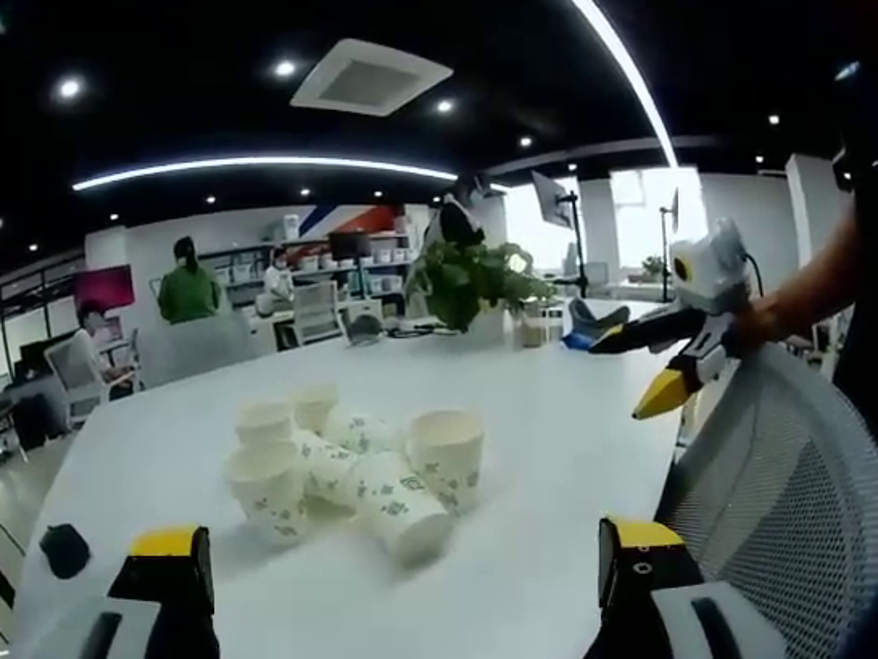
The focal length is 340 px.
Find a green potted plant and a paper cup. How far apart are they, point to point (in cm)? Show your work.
Green potted plant: pixel (464, 281), depth ≈ 82.6 cm
Paper cup: pixel (447, 440), depth ≈ 27.3 cm
Offset across the image ≈ 30.3 cm
Depth offset = 82.6 - 27.3 = 55.3 cm
Total distance = √(offset across the image² + depth offset²) = √(30.3² + 55.3²) = 63.1 cm
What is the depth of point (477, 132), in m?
3.781
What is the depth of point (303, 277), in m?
5.463
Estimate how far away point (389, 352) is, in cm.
101.6
